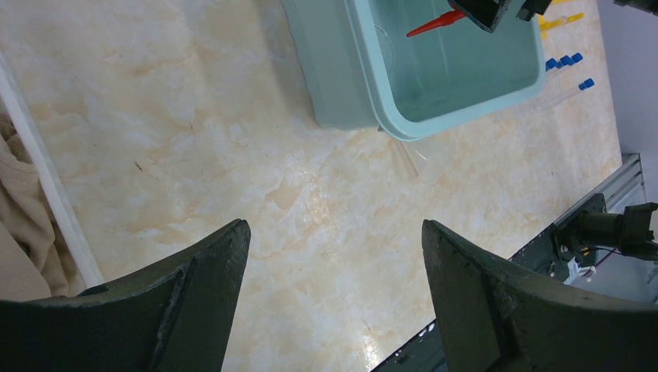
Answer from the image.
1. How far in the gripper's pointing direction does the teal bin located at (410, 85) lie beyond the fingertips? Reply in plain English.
The approach-axis offset between the TCP and the teal bin located at (410, 85) is 292 millimeters.
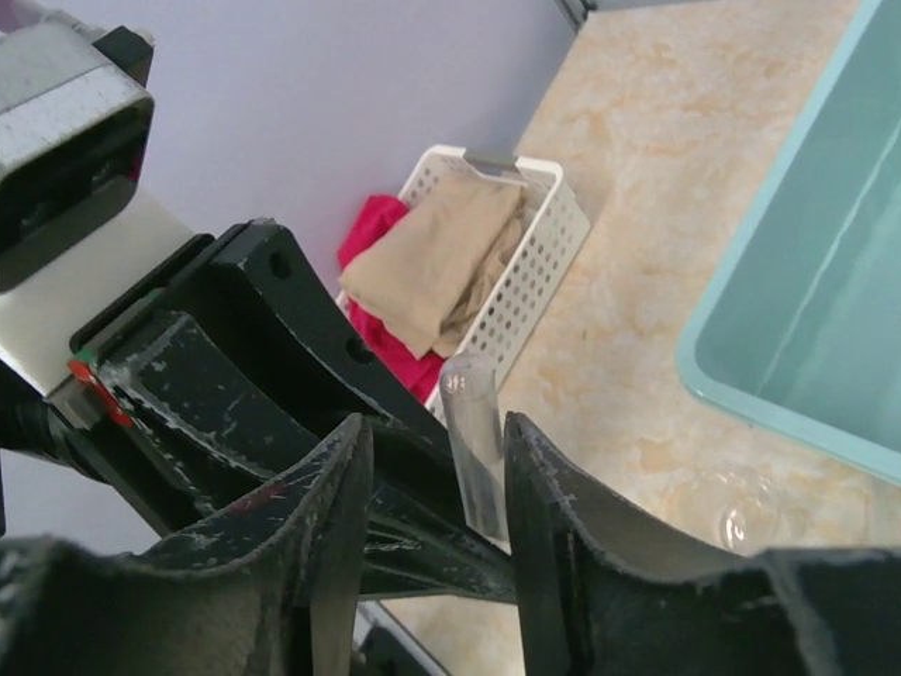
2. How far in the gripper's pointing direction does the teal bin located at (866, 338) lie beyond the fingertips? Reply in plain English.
The approach-axis offset between the TCP and the teal bin located at (866, 338) is 191 millimeters.
